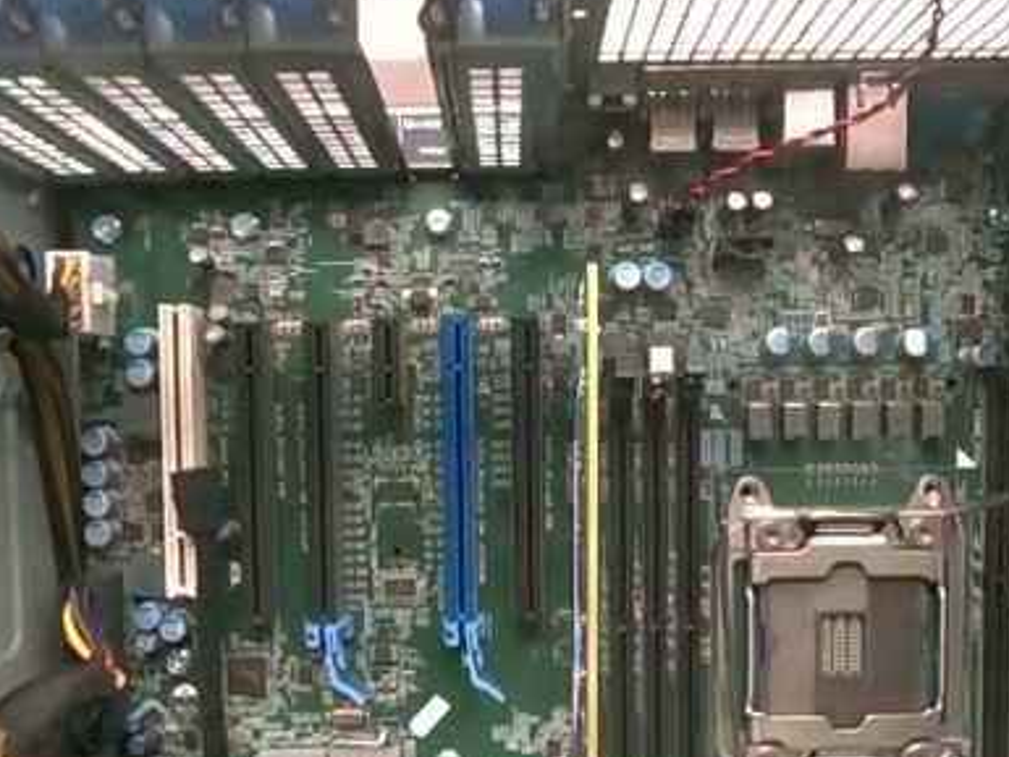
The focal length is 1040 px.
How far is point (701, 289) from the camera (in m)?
0.315
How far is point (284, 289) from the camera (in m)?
0.314
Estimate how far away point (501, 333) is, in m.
0.315
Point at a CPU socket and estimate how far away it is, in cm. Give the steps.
Location: (845, 616)
Endpoints: (719, 643), (963, 643)
Apparent size = 963 - 719 = 244 px
Real size ≈ 7.7 cm
Depth = focal length * real size / apparent size = 1040 * 7.7 / 244 = 32.8 cm
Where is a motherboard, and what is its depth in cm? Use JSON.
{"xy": [622, 480], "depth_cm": 31.5}
